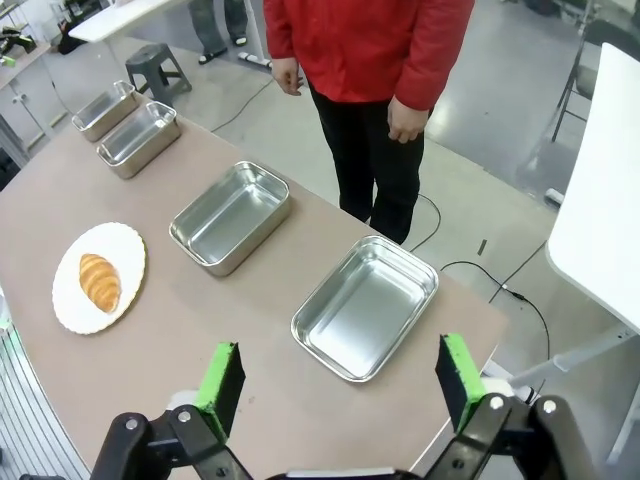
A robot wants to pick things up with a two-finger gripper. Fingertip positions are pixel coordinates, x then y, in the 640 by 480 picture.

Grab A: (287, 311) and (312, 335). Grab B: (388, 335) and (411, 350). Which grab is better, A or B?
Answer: B

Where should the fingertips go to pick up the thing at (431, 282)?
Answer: [[338, 251], [359, 282]]

